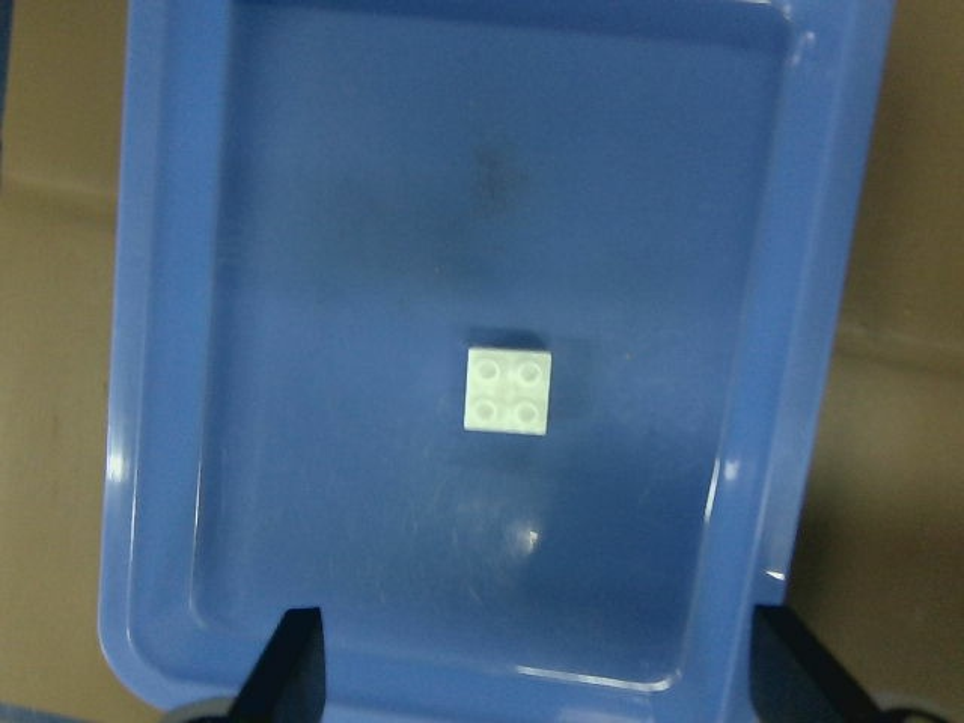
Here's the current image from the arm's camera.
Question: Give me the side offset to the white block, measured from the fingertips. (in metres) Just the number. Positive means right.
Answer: -0.004

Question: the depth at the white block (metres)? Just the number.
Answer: 0.274

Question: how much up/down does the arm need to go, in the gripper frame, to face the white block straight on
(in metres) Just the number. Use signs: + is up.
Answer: 0.039

